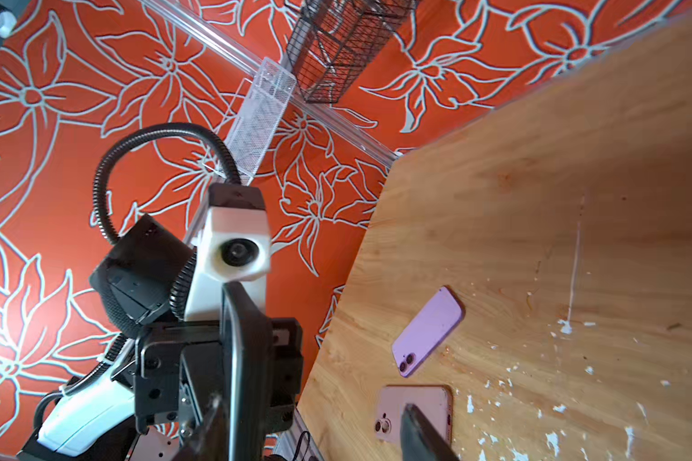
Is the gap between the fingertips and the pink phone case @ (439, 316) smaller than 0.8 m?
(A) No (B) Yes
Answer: B
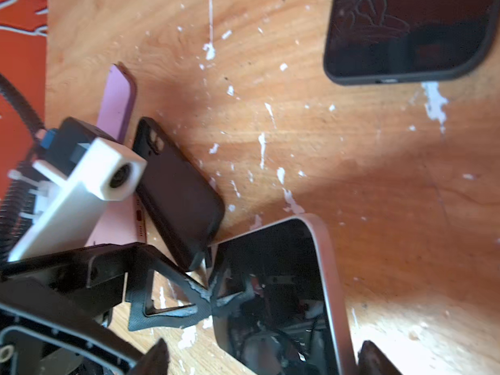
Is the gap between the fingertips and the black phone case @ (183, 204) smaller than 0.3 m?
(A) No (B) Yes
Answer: B
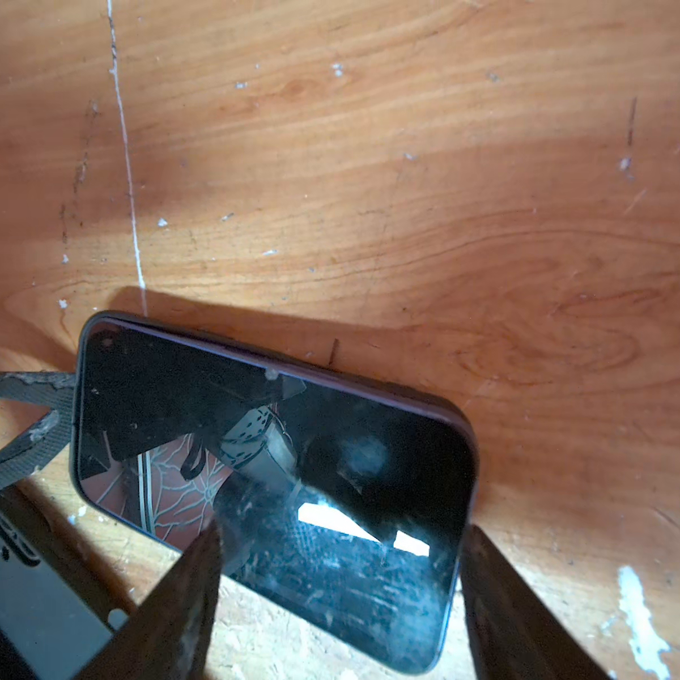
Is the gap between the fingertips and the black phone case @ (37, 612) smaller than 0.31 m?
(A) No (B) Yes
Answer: B
